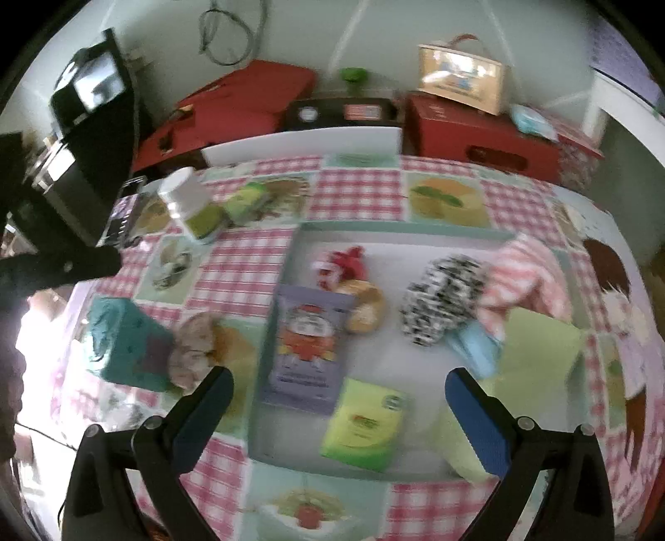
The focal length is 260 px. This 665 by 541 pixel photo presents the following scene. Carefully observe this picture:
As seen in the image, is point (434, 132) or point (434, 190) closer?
point (434, 190)

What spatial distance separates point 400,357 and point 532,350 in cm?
11.8

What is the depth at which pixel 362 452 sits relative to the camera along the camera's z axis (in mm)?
151

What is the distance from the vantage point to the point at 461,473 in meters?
0.133

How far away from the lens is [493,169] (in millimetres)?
333

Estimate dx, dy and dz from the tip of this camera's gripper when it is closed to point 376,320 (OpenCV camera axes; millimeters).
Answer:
(32, -14, 80)

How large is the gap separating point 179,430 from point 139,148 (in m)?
0.809

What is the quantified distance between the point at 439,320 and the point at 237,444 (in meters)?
0.198

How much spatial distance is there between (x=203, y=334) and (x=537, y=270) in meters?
0.301

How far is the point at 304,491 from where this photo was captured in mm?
158

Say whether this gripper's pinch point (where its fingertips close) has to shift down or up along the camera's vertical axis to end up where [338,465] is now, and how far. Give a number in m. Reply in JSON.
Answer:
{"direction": "down", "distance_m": 0.096}

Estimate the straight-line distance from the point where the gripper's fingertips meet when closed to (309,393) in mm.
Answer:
71

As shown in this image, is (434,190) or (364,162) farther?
(364,162)

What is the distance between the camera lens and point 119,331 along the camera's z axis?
0.515 feet

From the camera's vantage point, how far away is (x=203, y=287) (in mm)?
274

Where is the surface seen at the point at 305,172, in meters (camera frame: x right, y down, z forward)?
(-0.049, -0.186, 0.360)

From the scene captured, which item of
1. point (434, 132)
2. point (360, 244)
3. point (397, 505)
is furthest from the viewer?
point (434, 132)

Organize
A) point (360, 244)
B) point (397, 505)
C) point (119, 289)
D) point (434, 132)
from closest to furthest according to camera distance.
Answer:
point (397, 505)
point (360, 244)
point (119, 289)
point (434, 132)

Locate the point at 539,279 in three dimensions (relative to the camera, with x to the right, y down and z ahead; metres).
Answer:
(0.167, -0.012, 0.163)

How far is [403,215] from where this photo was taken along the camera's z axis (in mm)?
292

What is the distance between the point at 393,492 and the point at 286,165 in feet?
1.467

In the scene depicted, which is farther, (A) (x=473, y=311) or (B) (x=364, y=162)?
(B) (x=364, y=162)

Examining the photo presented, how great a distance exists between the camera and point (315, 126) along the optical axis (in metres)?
0.379

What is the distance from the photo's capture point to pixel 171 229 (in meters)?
0.344

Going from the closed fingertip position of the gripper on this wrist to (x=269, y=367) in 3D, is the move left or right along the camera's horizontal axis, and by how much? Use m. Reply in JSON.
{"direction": "left", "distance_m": 0.055}

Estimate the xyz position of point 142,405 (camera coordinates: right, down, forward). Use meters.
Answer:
(-0.220, 0.125, 0.206)

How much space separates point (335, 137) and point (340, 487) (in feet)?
1.586
